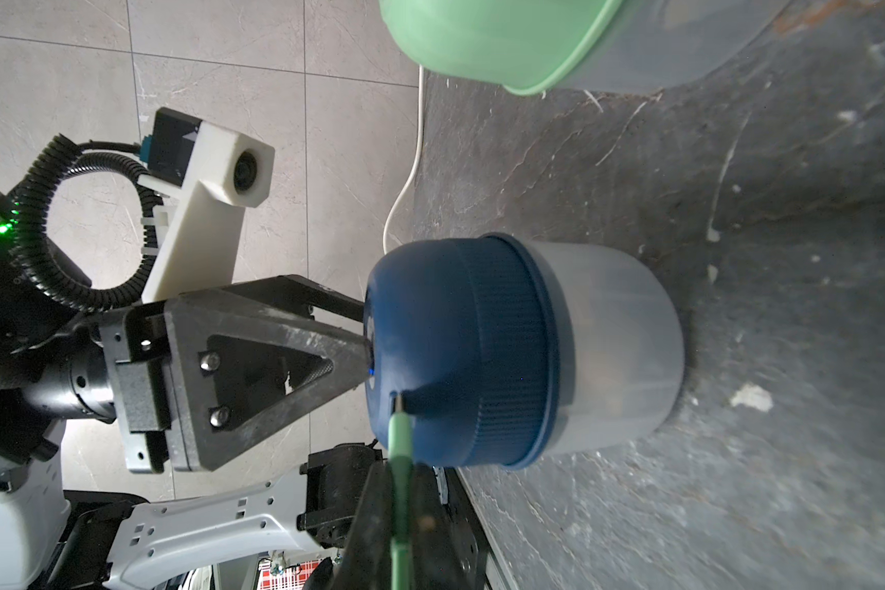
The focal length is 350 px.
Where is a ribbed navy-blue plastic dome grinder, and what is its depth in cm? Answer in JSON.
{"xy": [461, 331], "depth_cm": 10.8}
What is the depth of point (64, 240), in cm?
54.9
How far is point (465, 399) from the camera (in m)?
0.107
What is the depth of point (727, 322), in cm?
11.5
